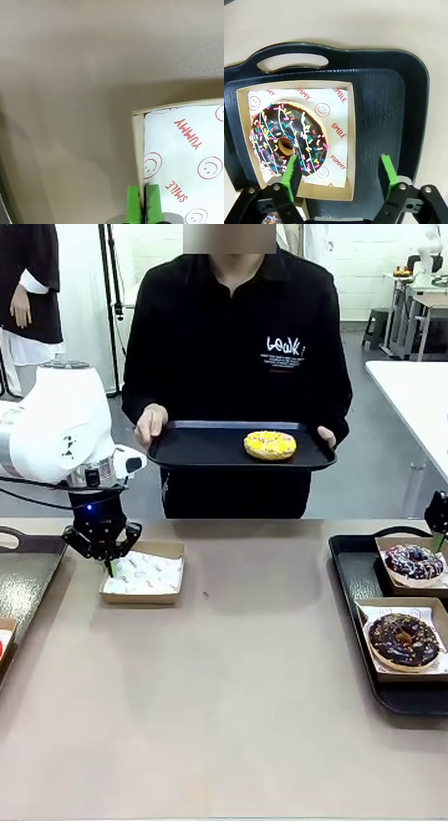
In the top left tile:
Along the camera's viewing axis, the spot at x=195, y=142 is 5.7 inches out.
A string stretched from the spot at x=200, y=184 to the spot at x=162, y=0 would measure 4.7 inches.
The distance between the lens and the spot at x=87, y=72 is 5.5 inches.
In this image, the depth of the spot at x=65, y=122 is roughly 5.9 inches.
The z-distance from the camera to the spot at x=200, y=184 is 6.1 inches.
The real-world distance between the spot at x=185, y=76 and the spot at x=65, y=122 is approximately 3.0 inches.
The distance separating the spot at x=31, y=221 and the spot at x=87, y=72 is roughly 4.8 inches.
